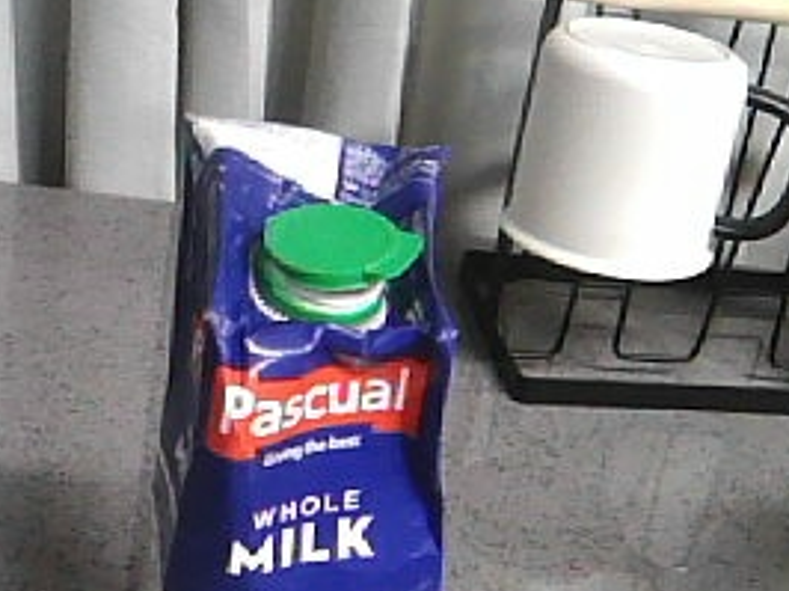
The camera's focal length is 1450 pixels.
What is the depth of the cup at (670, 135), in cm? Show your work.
Physical size ≈ 10.3 cm
Opposite edges: (638, 280), (694, 34)
Apparent size = √((694 − 638)² + (280 − 34)²) = 252 px
Distance = focal length × physical size / apparent size = 1450 × 10.3 / 252 = 59.3 cm
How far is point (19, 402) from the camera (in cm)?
59.5
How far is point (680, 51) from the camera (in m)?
0.60
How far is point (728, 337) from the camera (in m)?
0.75
